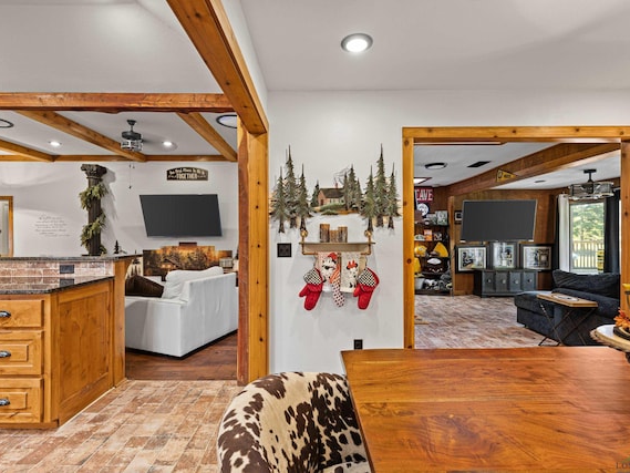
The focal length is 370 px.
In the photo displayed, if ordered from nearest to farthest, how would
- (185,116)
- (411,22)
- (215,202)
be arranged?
1. (411,22)
2. (185,116)
3. (215,202)

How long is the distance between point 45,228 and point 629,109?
25.8 feet

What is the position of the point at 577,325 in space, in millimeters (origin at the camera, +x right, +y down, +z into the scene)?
(3023, 1021, 4242)

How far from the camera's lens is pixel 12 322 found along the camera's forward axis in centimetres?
235

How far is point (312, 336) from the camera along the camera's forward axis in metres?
3.01

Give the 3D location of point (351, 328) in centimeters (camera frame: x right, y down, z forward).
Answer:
(30, 76, 301)

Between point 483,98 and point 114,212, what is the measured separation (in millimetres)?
5823

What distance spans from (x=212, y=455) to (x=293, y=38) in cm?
253

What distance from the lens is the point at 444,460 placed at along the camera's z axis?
2.65ft

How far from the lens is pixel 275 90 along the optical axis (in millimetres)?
2970

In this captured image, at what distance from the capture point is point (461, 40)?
7.49 feet

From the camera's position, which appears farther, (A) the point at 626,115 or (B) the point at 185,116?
(B) the point at 185,116

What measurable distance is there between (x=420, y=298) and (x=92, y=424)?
6.70 m

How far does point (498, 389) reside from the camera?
1.19m

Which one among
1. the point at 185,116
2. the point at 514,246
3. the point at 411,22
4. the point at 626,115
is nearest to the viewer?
the point at 411,22

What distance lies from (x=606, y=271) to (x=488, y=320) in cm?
317

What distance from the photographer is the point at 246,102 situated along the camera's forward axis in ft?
7.22

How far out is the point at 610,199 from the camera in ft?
23.1

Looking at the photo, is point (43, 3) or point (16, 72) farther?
point (16, 72)

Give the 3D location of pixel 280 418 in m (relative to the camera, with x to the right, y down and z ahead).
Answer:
(-0.10, 0.52, 1.04)

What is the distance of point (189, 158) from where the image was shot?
6.16 m

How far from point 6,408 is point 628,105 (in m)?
5.10

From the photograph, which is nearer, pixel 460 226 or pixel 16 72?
pixel 16 72
